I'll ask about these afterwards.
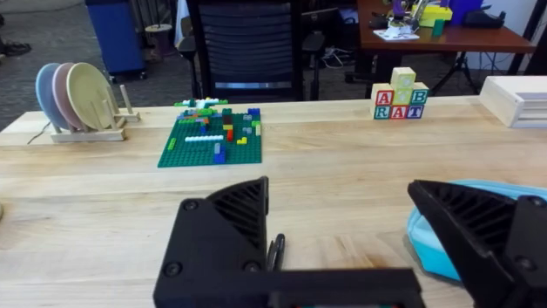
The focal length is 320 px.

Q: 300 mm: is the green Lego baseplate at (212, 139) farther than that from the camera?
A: Yes.
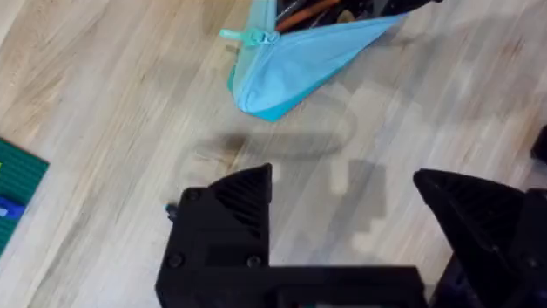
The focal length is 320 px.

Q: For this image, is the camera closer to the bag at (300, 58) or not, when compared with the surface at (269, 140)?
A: Yes.
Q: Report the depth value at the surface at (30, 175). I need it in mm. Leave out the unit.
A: 375
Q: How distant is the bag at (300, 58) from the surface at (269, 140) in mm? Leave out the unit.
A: 109
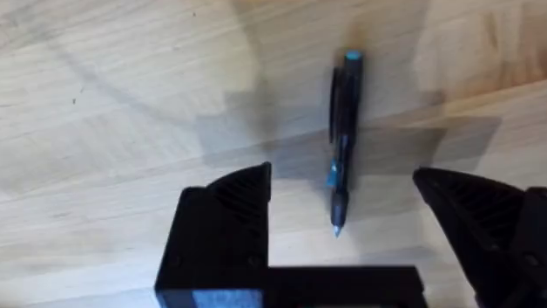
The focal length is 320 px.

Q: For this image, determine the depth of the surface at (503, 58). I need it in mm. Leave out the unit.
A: 174
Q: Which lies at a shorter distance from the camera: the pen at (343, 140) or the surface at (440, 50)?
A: surface at (440, 50)
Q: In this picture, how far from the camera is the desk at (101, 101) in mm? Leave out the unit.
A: 191
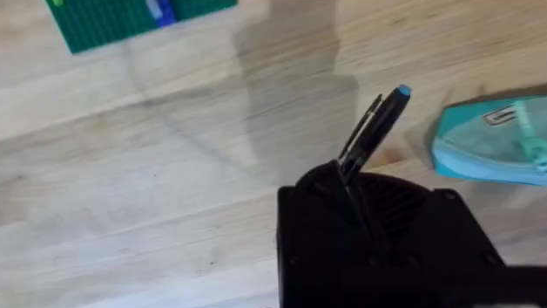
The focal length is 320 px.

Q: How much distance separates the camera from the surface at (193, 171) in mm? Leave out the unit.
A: 341
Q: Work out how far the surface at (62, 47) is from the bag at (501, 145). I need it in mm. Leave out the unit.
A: 409
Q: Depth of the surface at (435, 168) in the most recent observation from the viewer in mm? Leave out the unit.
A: 353
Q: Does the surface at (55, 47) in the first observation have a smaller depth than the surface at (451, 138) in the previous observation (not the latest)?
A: No.
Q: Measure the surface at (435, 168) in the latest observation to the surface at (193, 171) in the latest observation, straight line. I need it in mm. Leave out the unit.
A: 266
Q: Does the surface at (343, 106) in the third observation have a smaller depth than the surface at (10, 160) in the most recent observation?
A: Yes.
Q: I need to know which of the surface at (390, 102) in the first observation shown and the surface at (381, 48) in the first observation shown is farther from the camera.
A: surface at (381, 48) in the first observation shown
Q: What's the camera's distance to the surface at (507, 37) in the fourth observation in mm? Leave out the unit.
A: 310
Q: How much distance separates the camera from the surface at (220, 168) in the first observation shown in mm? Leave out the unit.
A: 471
